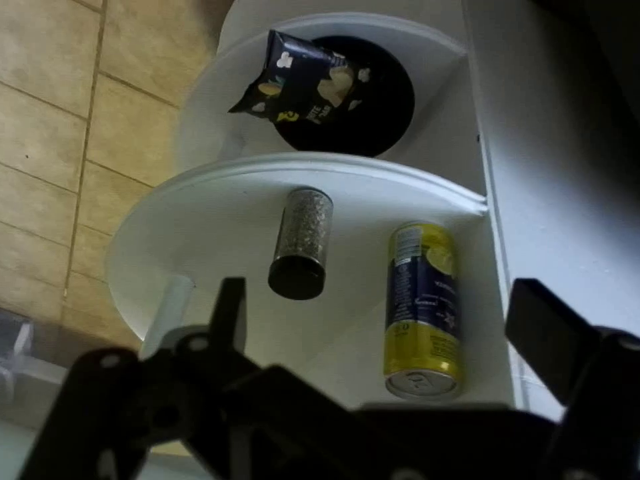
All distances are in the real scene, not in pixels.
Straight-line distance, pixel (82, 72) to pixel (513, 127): 1014 millimeters.
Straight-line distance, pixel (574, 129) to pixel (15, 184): 1512 millimeters.
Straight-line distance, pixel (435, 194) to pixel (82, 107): 1101 millimeters.
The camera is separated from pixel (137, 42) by 1067 millimeters.
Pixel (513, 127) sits 547 millimeters from the camera.
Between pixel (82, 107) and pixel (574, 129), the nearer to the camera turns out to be pixel (574, 129).
